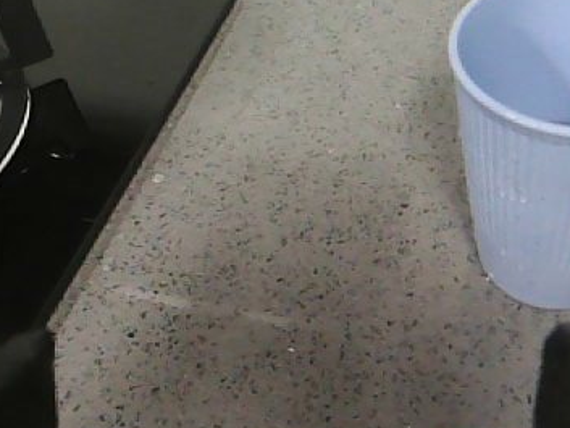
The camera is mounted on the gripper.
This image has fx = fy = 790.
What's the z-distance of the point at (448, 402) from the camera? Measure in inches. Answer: about 11.2 in
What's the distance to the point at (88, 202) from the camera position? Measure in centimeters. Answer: about 36.4 cm
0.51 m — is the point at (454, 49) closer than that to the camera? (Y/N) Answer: Y
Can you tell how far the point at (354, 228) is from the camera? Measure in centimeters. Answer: about 34.1 cm
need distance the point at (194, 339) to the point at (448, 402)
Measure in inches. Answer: about 4.0 in
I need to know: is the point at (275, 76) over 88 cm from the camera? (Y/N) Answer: N
